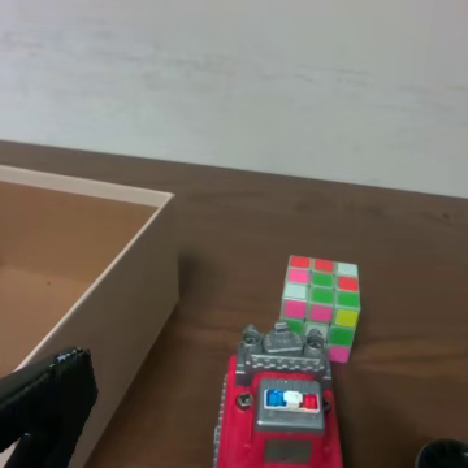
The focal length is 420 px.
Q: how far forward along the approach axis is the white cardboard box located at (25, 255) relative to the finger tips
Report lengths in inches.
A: Roughly 9.6 inches ahead of the tips.
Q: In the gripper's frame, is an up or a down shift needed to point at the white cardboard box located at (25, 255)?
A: Shift down.
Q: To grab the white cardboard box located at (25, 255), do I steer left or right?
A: Left.
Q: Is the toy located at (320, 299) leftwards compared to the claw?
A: No.
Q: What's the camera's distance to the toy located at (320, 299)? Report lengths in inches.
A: The depth is 11.7 inches.
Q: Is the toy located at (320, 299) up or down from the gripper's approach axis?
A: Go down.
